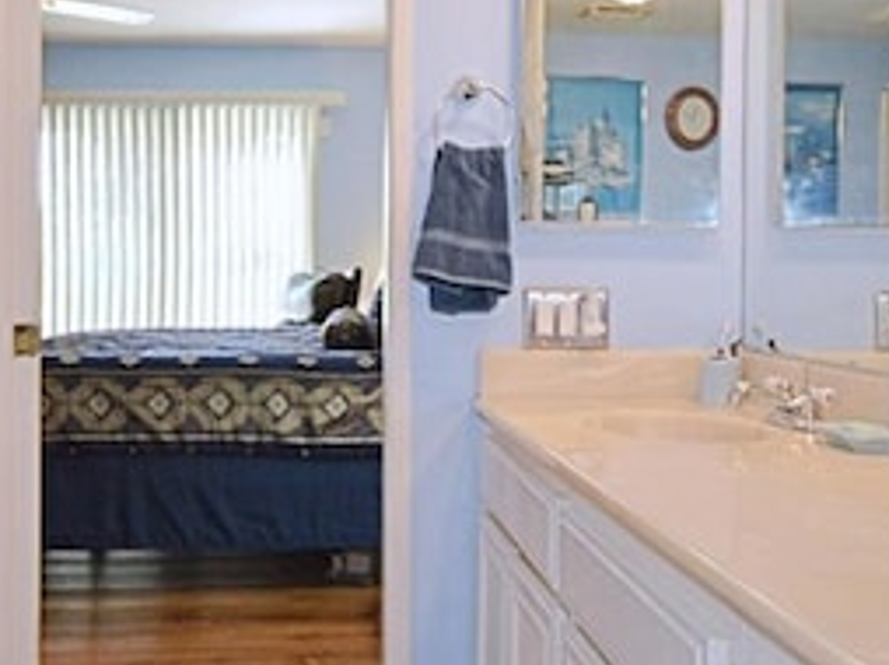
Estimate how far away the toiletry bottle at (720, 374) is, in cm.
219.1
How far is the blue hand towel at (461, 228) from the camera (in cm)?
219.3
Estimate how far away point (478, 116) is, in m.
2.246
